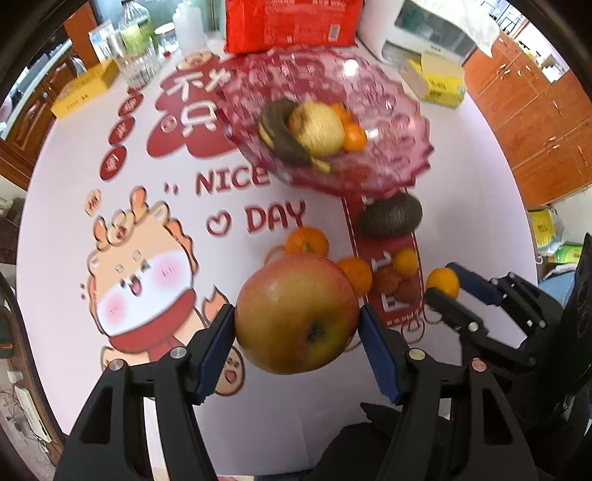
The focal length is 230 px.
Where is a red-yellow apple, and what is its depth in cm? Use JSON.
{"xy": [296, 308], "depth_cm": 9.0}
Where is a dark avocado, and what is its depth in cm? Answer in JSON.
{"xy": [391, 218], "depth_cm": 22.6}
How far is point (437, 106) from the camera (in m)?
0.351
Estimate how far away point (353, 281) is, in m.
0.221
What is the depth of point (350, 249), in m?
0.262
